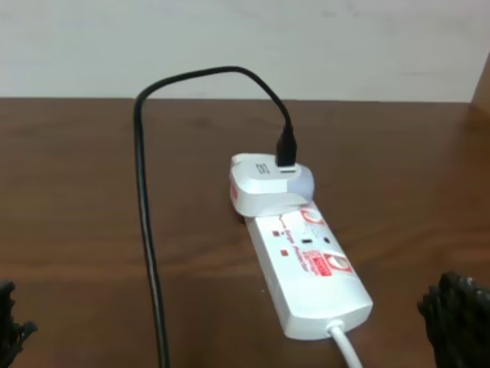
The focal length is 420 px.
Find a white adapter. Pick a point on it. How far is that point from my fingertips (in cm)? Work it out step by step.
Where the fingertips would meet: pixel (209, 318), depth: about 9.5 cm
White adapter: pixel (270, 188), depth: about 34.1 cm
Ahead = object depth - fingertip depth = 34.1 - 9.5 = 24.6 cm
Right of the fingertips: about 4.9 cm
Down from the fingertips: about -1.6 cm
Straight-line distance = sqrt(ahead^2 + right^2 + down^2) = sqrt(24.6^2 + 4.9^2 + (-1.6)^2) = 25.1 cm
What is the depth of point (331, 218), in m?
0.400
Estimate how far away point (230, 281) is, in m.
0.323
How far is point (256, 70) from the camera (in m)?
0.620
